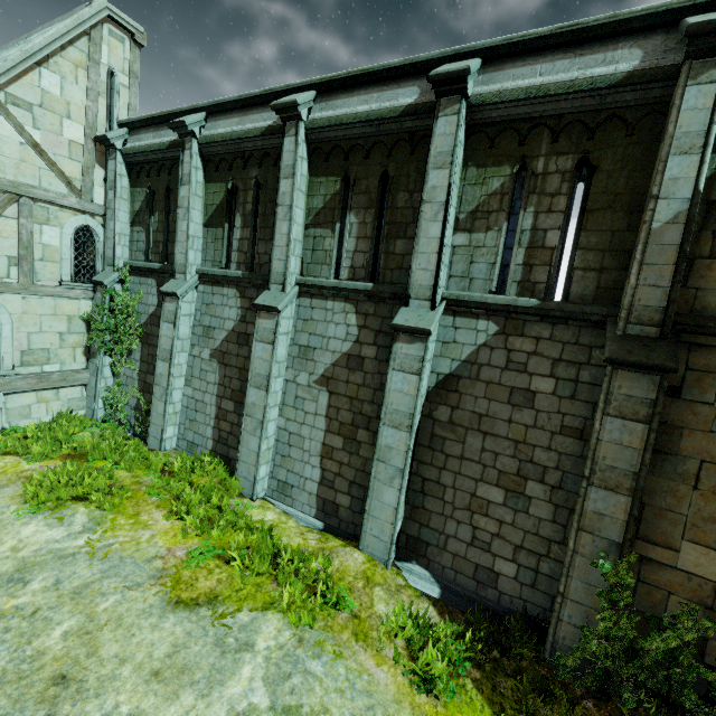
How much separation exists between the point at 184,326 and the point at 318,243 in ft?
16.1

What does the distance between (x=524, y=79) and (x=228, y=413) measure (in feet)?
32.5

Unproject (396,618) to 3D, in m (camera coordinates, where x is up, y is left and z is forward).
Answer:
(-4.58, -0.68, 6.30)

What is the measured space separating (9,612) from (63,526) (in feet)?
6.44

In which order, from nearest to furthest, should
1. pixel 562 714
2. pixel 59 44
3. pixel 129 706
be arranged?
pixel 129 706, pixel 562 714, pixel 59 44

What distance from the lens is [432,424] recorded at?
7.37 m

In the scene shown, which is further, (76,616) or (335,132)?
(335,132)

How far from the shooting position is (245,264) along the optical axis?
9844 millimetres

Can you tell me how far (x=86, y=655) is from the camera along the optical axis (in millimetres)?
4727

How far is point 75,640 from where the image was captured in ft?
16.1

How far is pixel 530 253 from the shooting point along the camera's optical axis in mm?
6570

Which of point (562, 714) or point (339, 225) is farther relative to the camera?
point (339, 225)

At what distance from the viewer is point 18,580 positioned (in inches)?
230

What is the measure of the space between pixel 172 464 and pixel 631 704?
33.0 feet

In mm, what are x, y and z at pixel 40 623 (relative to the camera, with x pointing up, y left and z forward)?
(-3795, 4530, 5113)

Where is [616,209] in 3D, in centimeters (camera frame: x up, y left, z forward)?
(244, -427, 590)

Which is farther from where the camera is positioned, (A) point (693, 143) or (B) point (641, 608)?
(B) point (641, 608)

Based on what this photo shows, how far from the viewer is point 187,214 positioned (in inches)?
401

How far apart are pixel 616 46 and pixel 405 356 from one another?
6.02m

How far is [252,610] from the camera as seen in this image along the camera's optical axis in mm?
5680

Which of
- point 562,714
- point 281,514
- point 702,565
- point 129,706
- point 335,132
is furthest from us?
point 281,514

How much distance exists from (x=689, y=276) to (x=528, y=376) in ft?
9.09

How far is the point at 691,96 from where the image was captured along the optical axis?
5094 mm
